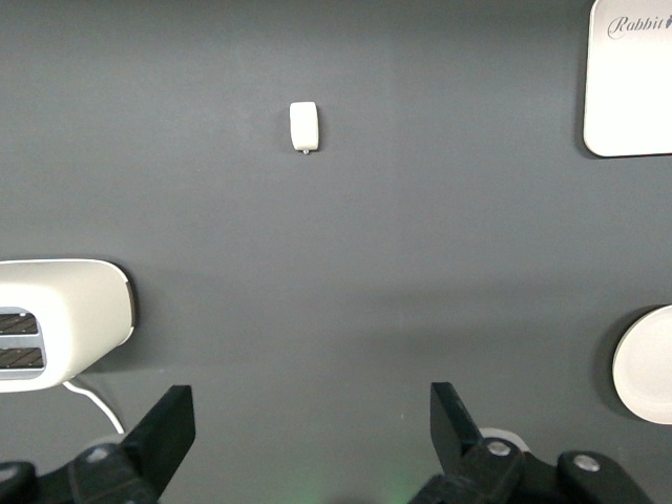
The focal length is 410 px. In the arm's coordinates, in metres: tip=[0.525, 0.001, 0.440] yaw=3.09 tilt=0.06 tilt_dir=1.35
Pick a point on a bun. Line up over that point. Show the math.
Bun: at (306, 126)
Going straight down, the gripper lands at: (335, 253)
Error right in the image ≈ -0.035 m
Error up in the image ≈ 0.177 m
Image right, in the arm's axes = (cos(yaw), sin(yaw)) = (cos(3.09), sin(3.09)) = (-0.999, 0.052)
Image up, in the arm's axes = (-sin(yaw), cos(yaw)) = (-0.052, -0.999)
Move = error right × image right + error up × image up = -0.035 × (-0.999, 0.052) + 0.177 × (-0.052, -0.999) = (0.026, -0.179) m
Target = tip + move = (0.525, 0.001) + (0.026, -0.179) = (0.551, -0.178) m
Distance to move = √(0.026² + (-0.179)²) = 0.181 m
Already lined up (within 0.02 m)? 0.181 ≥ 0.02, so no
